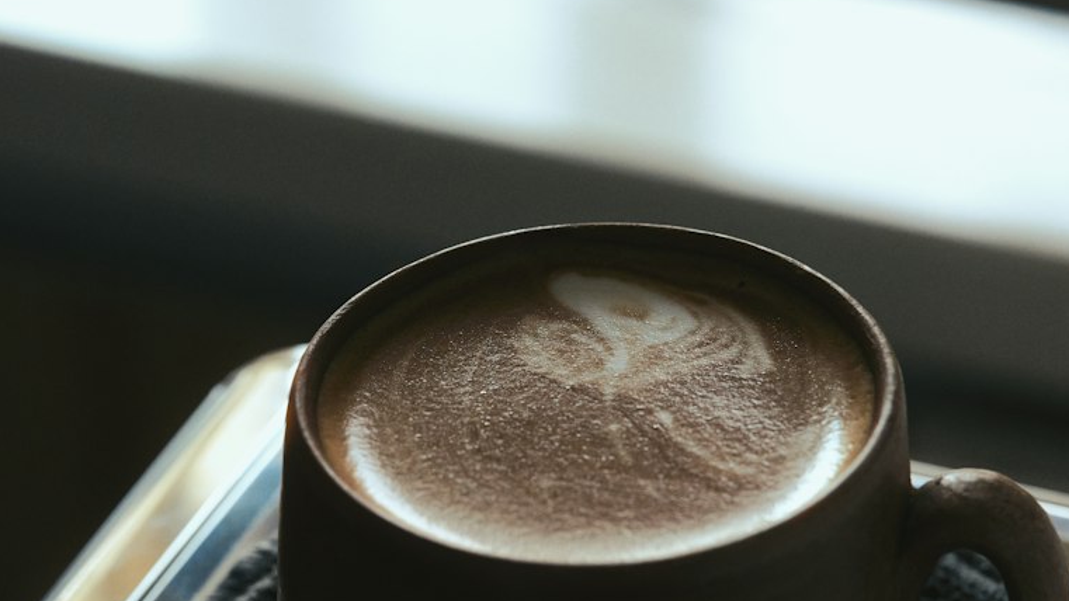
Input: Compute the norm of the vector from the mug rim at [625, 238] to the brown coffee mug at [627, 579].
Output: 9.4cm
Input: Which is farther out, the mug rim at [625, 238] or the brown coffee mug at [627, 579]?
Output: The mug rim
